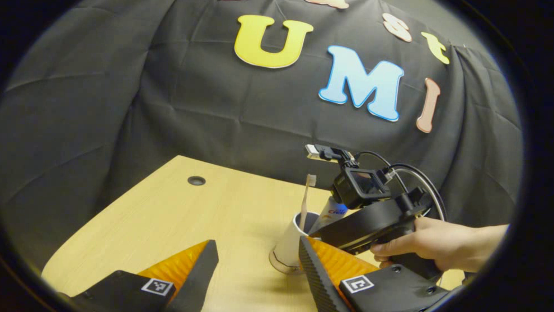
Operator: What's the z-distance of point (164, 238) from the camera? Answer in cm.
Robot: 29.7 centimeters.
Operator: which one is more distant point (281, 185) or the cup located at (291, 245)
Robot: Point (281, 185).
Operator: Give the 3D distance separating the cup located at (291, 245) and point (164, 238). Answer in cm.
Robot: 27.4 centimeters.
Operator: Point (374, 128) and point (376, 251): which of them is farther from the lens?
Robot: Point (374, 128).
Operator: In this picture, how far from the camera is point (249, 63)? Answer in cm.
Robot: 72.1 centimeters.
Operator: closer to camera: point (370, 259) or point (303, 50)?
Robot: Point (370, 259).
